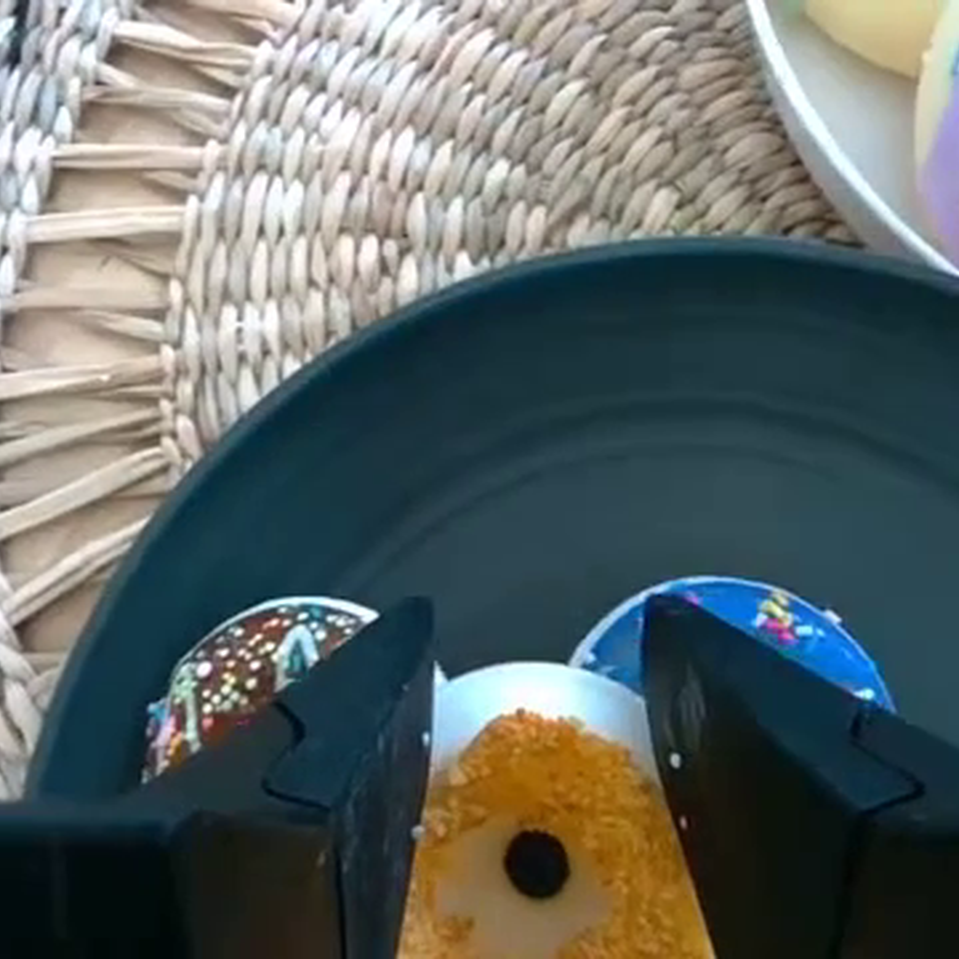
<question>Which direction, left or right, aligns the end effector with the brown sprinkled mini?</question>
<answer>left</answer>
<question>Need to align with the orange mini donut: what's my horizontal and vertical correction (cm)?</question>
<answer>left: 0.4 and down: 1.1</answer>
